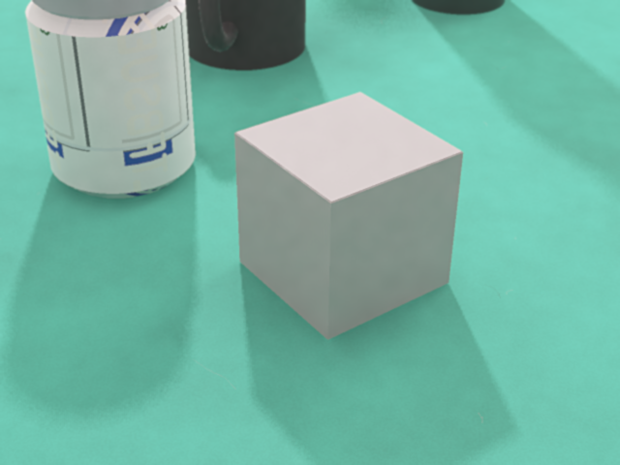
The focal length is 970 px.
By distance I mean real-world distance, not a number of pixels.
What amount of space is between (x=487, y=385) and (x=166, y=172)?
165mm

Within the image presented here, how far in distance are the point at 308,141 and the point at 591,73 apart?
0.241 metres

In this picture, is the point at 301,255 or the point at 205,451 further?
the point at 301,255

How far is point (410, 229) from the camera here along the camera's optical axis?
1.087ft

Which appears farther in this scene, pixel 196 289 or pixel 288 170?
pixel 196 289

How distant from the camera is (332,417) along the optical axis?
0.994 feet

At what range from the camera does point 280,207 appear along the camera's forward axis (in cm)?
33.0

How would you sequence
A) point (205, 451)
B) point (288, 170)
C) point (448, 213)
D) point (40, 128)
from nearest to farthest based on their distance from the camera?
1. point (205, 451)
2. point (288, 170)
3. point (448, 213)
4. point (40, 128)

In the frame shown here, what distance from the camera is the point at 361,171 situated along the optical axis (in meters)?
0.317

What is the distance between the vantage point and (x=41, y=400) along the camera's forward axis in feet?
1.010

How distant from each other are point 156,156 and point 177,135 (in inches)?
0.51

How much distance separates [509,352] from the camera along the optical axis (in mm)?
329

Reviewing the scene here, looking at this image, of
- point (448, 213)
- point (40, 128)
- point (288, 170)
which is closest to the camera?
point (288, 170)

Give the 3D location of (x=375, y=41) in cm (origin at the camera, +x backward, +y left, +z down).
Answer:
(-54.8, -3.7, -10.8)

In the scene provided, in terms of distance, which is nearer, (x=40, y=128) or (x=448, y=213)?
(x=448, y=213)

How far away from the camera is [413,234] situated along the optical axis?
0.334m

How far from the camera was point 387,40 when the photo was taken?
0.549m

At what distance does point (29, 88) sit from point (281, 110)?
0.429 ft

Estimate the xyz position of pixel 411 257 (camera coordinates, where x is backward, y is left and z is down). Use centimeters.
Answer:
(-33.9, -3.5, 0.9)

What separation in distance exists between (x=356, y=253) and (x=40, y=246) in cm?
13.4

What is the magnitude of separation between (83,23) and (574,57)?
0.286 metres

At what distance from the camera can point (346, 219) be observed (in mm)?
309

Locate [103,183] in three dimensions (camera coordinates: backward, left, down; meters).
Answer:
(-0.397, 0.085, -0.020)
